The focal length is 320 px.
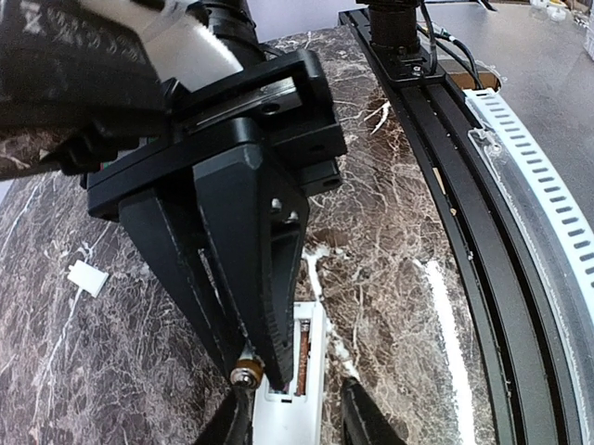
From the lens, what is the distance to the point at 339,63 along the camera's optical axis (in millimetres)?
382

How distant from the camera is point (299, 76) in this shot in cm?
9.1

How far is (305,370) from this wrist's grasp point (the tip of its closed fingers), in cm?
7.4

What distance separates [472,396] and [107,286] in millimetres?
299

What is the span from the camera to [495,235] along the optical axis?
196 mm

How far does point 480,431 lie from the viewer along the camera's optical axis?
13.0 centimetres

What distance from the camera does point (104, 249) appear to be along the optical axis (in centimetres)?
28.6

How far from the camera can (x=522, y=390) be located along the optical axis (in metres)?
0.134

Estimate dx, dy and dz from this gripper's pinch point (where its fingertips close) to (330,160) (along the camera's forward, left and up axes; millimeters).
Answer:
(33, -14, 79)

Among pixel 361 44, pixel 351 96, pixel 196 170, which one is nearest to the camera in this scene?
pixel 196 170

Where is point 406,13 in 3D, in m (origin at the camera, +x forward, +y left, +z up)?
(0.300, -0.138, 0.247)

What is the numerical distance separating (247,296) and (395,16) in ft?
1.211

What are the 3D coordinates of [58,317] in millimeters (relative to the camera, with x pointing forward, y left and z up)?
(249, 229, -93)

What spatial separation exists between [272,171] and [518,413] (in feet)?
0.624

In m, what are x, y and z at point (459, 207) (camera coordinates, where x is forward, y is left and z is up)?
(0.218, -0.129, 0.013)

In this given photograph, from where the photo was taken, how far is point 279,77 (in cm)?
9.0

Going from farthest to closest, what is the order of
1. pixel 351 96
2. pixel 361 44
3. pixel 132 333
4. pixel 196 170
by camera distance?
pixel 361 44 → pixel 351 96 → pixel 132 333 → pixel 196 170

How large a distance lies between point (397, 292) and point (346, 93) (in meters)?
0.238

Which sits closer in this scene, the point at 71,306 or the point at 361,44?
the point at 71,306

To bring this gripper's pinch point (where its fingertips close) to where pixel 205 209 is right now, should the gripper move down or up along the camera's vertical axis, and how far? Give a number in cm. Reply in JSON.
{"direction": "up", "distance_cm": 5.8}

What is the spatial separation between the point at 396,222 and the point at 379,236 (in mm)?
18

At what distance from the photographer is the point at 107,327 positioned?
0.755 ft

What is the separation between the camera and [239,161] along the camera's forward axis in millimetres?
84

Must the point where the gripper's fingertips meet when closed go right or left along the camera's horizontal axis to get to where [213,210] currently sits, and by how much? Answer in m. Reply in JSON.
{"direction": "left", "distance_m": 0.024}

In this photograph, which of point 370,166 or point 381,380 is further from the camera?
point 370,166

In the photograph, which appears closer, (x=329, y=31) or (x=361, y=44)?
(x=361, y=44)

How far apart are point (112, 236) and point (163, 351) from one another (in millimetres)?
148
